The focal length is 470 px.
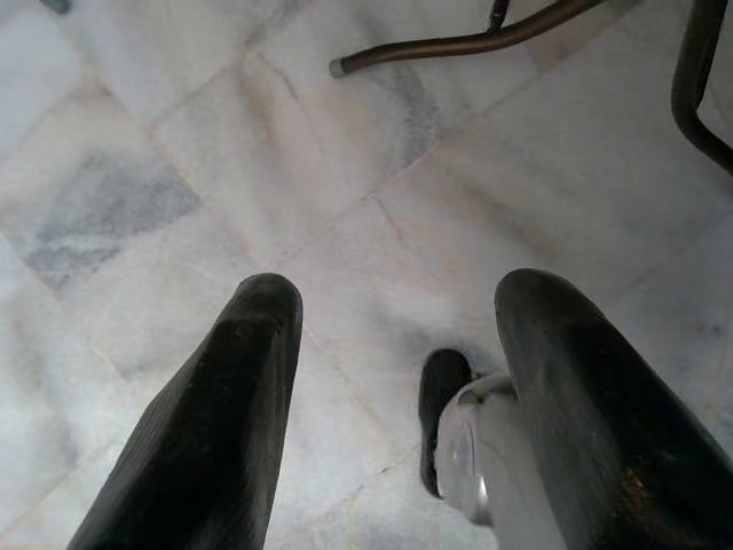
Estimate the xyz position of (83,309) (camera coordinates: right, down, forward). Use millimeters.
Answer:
(-415, 54, 671)

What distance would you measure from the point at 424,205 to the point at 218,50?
38.4 centimetres

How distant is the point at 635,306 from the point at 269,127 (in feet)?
1.91

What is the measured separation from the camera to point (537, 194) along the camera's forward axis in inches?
26.40

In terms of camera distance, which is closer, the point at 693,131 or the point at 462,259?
the point at 693,131

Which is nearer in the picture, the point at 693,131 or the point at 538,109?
the point at 693,131

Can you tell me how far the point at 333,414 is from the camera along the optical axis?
0.65 meters

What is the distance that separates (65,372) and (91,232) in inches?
8.08

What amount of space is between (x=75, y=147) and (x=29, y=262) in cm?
18.2

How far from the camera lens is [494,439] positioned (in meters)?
0.26

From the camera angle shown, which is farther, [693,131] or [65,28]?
[65,28]

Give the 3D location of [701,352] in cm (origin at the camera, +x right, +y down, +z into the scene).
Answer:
(46.3, 11.2, 65.4)

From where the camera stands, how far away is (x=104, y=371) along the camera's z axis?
2.180 feet

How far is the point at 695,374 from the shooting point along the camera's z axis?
0.65 meters

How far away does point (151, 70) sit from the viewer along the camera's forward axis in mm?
694

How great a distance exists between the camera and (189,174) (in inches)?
26.81

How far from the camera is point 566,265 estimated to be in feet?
2.17

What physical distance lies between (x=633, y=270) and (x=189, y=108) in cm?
68.4

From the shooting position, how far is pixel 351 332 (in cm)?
65.9

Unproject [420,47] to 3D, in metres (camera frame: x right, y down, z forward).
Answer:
(0.061, -0.275, 0.572)

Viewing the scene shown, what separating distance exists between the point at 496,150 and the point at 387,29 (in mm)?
243
